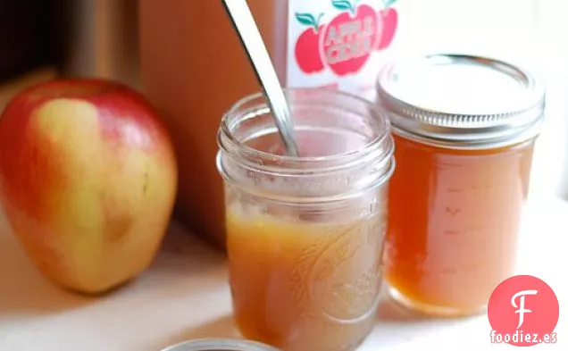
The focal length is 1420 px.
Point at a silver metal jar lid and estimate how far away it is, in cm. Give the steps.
Position in the image: (461, 101)
Endpoints: (377, 92), (543, 110)
Apparent size = sqrt((543 - 377)^2 + (110 - 92)^2) = 167 px
Actual size ≈ 7.0 cm
Distance = focal length * actual size / apparent size = 1420 * 7.0 / 167 = 59.5 cm
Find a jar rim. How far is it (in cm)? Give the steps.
Position in the image: (296, 161)
Endpoints: (219, 129), (390, 136)
Apparent size = sqrt((390 - 219)^2 + (136 - 129)^2) = 171 px
Actual size ≈ 7.0 cm
Distance = focal length * actual size / apparent size = 1420 * 7.0 / 171 = 58.1 cm
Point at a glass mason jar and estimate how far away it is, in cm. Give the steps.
Position in the image: (456, 178)
Endpoints: (444, 313), (469, 56)
Apparent size = sqrt((469 - 444)^2 + (313 - 56)^2) = 258 px
Actual size ≈ 11.0 cm
Distance = focal length * actual size / apparent size = 1420 * 11.0 / 258 = 60.5 cm
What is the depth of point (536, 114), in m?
0.591
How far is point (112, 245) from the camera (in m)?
0.618
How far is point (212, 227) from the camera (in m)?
0.672
